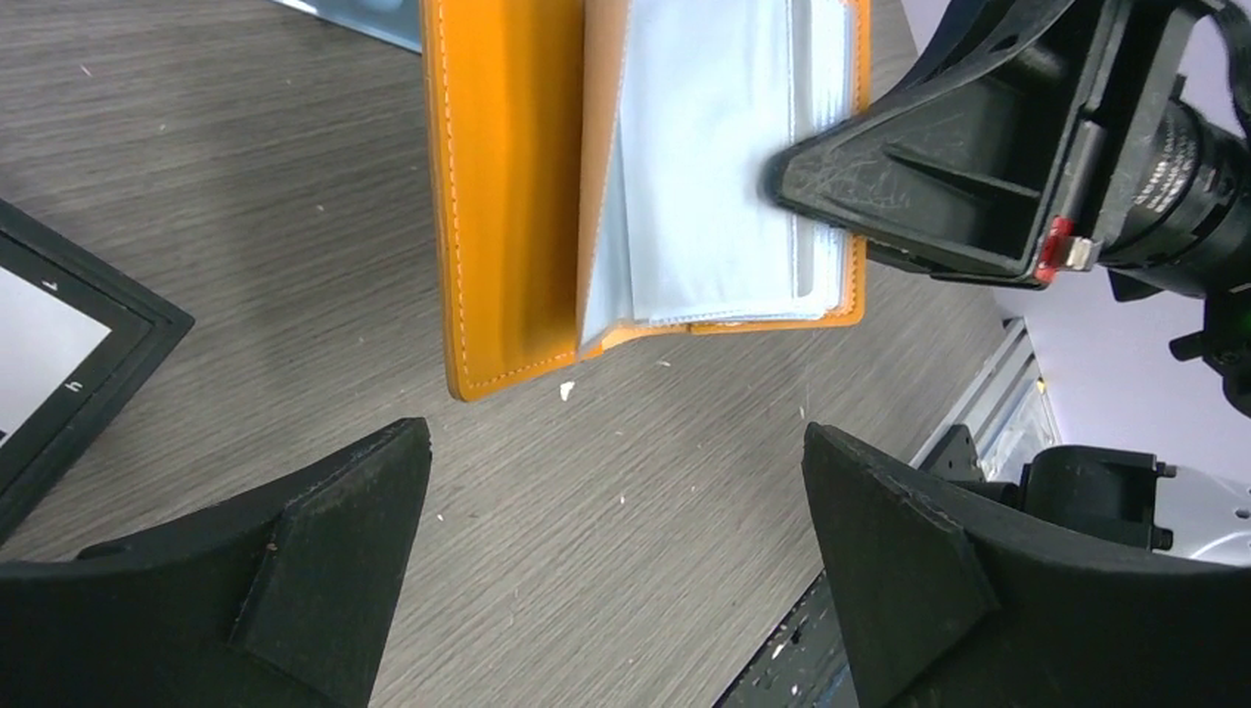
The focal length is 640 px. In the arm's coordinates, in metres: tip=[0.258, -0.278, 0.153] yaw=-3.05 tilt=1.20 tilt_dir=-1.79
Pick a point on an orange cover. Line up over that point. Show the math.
Orange cover: at (518, 87)
Spot straight below the gripper: (403, 460)
Offset right in the image ≈ -0.037 m (measured parallel to the ground, though from here the point appears right of the landing spot)
Offset up in the image ≈ 0.066 m
Image right, in the arm's axes = (cos(yaw), sin(yaw)) = (cos(-3.05), sin(-3.05)) = (-0.996, -0.091)
Image up, in the arm's axes = (-sin(yaw), cos(yaw)) = (0.091, -0.996)
Move = offset right × image right + offset up × image up = -0.037 × (-0.996, -0.091) + 0.066 × (0.091, -0.996) = (0.043, -0.062) m
Target = tip + move = (0.258, -0.278) + (0.043, -0.062) = (0.301, -0.340) m
Length of the move = √(0.043² + (-0.062)²) = 0.075 m
Lined up before the move (within 0.02 m)? 0.075 ≥ 0.02, so no
